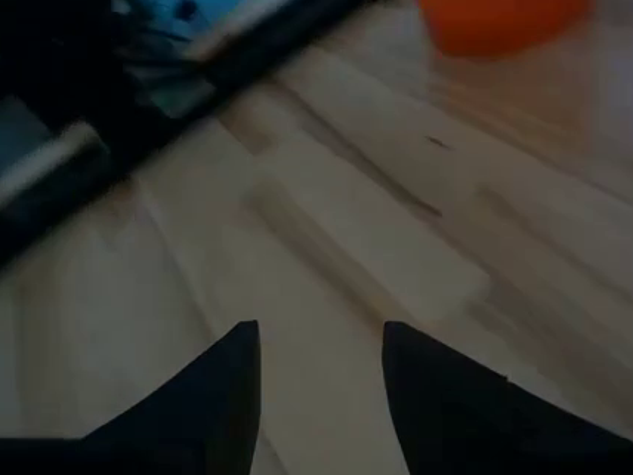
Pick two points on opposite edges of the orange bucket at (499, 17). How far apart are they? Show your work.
Physical size ≈ 9.9 cm
Edge pixels: (425, 23), (576, 23)
Apparent size = 576 − 425 = 151 px
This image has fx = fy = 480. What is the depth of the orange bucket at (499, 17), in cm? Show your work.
Distance = focal length × physical size / apparent size = 480 × 9.9 / 151 = 31.5 cm
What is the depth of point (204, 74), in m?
0.456
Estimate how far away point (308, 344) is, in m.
0.255
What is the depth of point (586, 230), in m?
0.230
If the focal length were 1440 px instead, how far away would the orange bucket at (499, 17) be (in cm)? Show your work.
Distance = focal length × physical size / apparent size = 1440 × 9.9 / 151 = 94.4 cm
